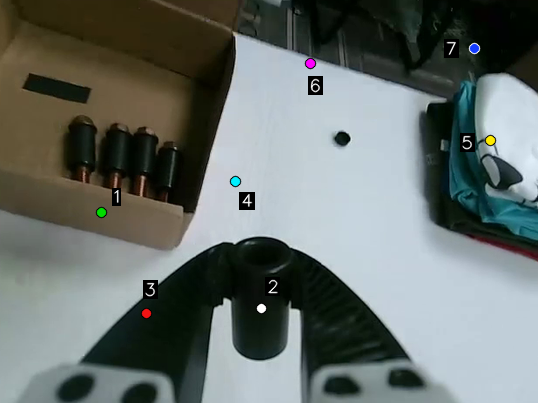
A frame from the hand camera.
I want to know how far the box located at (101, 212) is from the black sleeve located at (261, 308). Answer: Roughly 17.2 cm.
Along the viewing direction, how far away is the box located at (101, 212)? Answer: Roughly 25.7 cm.
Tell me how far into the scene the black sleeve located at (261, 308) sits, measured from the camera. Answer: Roughly 12.5 cm.
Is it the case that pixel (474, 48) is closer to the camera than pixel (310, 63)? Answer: No.
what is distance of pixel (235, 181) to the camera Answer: Roughly 35.2 cm.
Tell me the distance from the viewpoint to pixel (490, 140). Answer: Roughly 38.6 cm.
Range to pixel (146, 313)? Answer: Roughly 10.0 cm.
